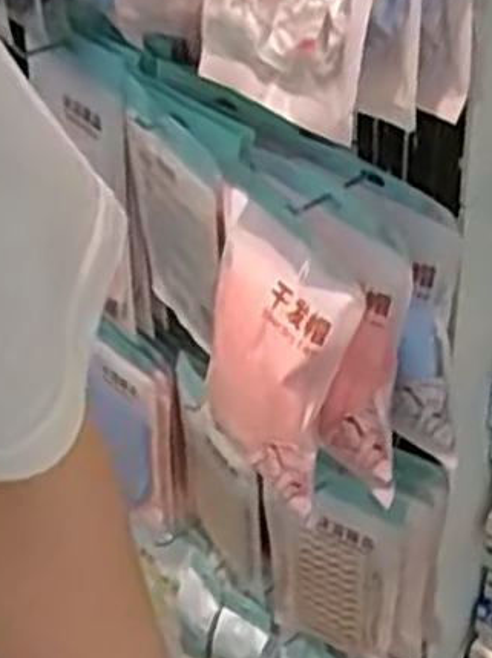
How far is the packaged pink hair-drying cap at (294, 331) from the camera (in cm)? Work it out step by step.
Opposite edges: (301, 219), (275, 492)
Actual span ≈ 19.8 cm
Span in pixels = √((301 − 275)² + (492 − 219)²) = 274 px
Focal length ≈ 1060 px
Depth = focal length × actual span / span in pixels = 1060 × 19.8 / 274 = 76.6 cm
